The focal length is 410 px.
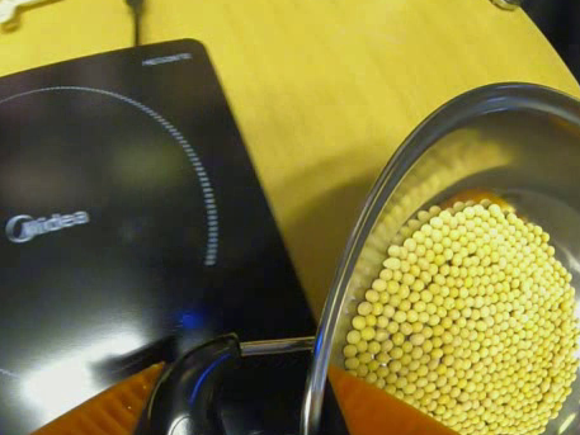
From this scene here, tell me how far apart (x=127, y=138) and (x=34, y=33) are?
0.168 meters

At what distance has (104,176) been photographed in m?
0.230

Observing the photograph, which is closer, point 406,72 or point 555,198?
point 555,198

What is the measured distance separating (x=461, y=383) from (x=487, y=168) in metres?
0.121

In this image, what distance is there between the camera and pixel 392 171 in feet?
0.391

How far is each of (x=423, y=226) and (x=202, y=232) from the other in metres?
0.129

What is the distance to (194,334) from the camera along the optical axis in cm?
22.0

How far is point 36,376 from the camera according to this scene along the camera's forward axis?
0.183m

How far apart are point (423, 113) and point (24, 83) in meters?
0.338

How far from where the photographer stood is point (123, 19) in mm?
297

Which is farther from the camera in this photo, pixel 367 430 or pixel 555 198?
pixel 555 198

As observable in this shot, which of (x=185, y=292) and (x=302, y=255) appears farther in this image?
(x=302, y=255)

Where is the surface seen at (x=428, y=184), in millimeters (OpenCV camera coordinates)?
(62, -16, 174)

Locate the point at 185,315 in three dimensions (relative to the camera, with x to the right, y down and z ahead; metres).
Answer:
(-0.059, 0.065, 0.223)

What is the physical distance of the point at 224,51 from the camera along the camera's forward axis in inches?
12.81

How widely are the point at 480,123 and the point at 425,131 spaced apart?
0.047 metres

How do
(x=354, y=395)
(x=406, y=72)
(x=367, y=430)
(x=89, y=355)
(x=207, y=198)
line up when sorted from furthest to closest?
(x=406, y=72) > (x=207, y=198) > (x=89, y=355) > (x=354, y=395) > (x=367, y=430)

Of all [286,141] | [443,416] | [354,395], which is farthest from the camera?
[286,141]

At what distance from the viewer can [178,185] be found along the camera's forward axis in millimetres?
245

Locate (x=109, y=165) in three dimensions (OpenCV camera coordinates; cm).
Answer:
(-11.2, -3.7, 23.3)

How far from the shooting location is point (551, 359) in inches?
7.38

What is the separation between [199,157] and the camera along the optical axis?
25.5cm

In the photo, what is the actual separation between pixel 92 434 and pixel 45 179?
19.1 cm
